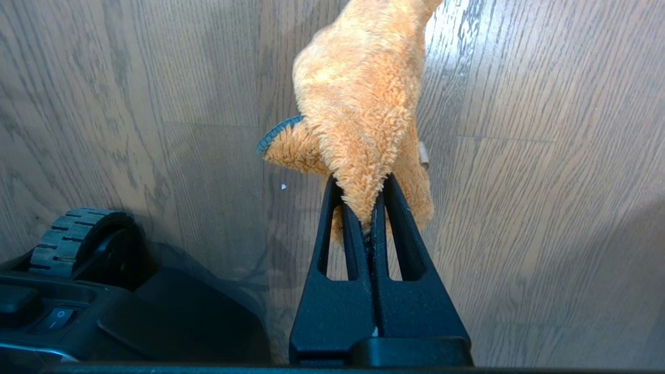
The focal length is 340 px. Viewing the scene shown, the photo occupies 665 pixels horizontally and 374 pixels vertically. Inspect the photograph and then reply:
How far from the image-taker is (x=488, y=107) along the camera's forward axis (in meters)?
0.391

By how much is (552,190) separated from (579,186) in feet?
0.115

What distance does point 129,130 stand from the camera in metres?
0.432

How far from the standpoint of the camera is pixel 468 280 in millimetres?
502

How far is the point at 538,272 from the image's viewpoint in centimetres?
49.4

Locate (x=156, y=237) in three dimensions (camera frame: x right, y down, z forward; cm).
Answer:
(-26.5, 7.0, 50.3)

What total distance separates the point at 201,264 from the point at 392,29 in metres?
0.474

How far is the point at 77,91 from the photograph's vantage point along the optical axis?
413mm

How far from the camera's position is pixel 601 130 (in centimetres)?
40.0

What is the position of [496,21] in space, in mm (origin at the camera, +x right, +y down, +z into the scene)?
(175, -181, 352)

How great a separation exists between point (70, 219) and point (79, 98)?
15.2 cm

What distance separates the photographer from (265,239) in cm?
49.1

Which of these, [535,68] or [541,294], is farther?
[541,294]

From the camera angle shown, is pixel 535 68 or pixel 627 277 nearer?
pixel 535 68

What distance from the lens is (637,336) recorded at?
0.543m

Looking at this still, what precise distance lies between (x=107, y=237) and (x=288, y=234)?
0.234 m
